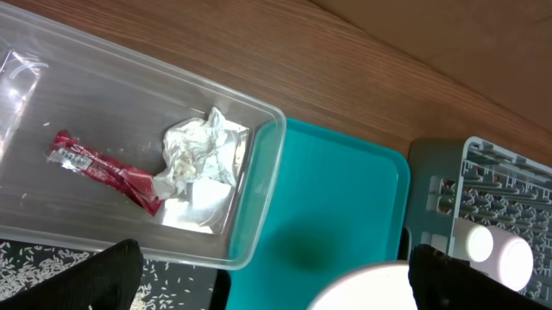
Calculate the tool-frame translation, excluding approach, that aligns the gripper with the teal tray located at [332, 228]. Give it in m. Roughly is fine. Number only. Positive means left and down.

[-0.09, 0.24]

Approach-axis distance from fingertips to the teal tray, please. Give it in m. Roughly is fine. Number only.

0.29

